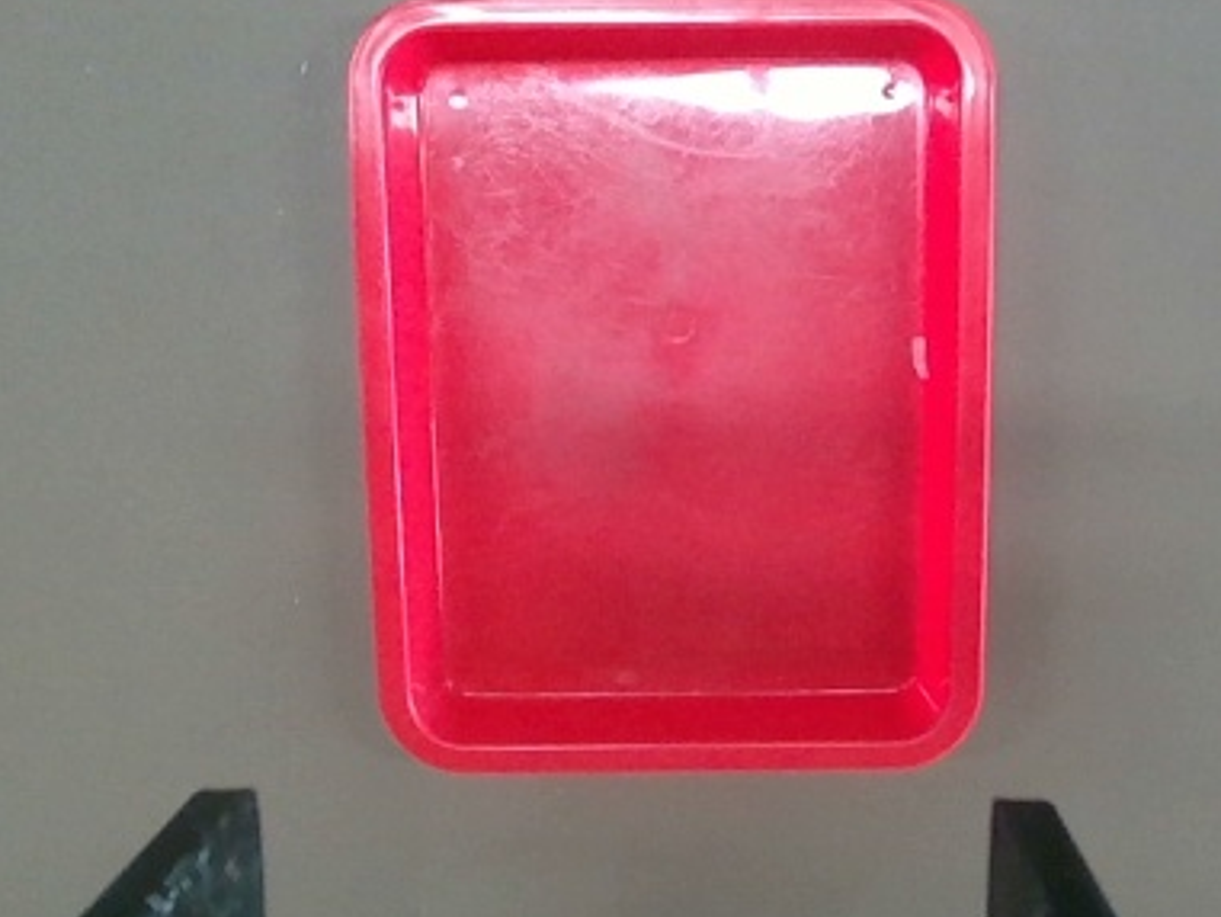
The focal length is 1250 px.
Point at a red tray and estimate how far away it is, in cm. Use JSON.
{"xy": [671, 232], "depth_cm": 54.4}
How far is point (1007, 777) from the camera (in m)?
0.580
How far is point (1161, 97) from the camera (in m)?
0.537
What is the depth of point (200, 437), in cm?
55.9
